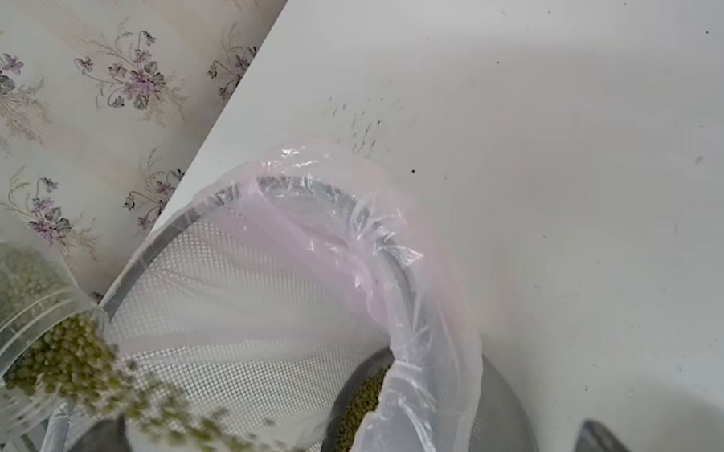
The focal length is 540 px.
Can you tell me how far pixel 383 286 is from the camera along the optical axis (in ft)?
0.817

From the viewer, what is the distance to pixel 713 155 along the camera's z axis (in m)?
0.464

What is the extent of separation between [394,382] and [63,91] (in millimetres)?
653

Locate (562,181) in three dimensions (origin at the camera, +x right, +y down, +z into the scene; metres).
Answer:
(0.189, -0.042, 0.518)

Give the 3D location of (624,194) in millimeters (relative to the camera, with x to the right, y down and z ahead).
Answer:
(232, -29, 487)

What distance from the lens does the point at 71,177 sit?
0.731 meters

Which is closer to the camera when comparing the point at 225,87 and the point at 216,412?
the point at 216,412

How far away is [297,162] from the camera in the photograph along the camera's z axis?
308 mm

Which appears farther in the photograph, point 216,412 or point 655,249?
point 655,249

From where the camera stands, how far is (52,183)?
71.3 cm

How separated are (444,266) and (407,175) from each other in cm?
35.8

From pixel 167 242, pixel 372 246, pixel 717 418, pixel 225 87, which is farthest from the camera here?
pixel 225 87

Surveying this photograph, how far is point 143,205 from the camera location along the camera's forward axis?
32.49 inches

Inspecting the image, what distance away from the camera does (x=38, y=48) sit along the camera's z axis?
0.645m

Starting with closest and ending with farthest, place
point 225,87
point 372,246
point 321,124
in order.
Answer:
point 372,246 → point 321,124 → point 225,87

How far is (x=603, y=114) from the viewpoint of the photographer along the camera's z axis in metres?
0.522

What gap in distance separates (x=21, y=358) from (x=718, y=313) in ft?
1.488

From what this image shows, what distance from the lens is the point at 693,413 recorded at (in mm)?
413

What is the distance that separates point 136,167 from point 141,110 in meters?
0.081

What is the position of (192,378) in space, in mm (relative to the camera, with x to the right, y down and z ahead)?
(-116, 93, 380)

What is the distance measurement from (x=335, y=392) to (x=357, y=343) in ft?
0.177

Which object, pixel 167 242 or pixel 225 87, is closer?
pixel 167 242

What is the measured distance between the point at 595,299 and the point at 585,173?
11.1 cm
